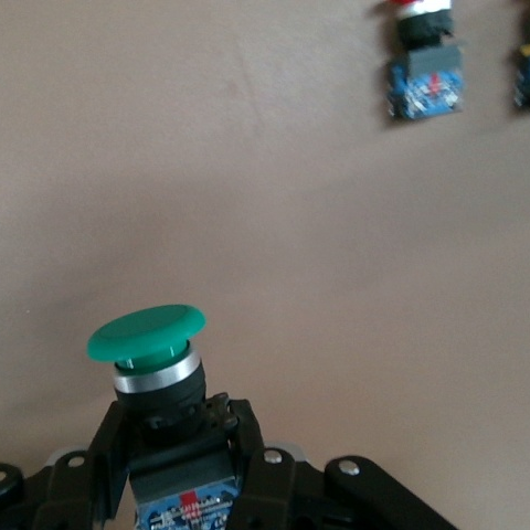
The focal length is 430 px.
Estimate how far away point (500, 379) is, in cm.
35.0
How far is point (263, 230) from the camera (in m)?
0.305
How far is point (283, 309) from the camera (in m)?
0.321
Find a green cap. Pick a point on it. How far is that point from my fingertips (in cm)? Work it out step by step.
Where the fingertips would meet: pixel (180, 422), depth: about 16.4 cm
Green cap: pixel (148, 339), depth: about 12.9 cm
Ahead = object depth - fingertip depth = 12.9 - 16.4 = -3.5 cm
Right of the fingertips: about -0.7 cm
Down from the fingertips: about -3.8 cm
Total distance = sqrt(ahead^2 + right^2 + down^2) = sqrt((-3.5)^2 + (-0.7)^2 + (-3.8)^2) = 5.2 cm
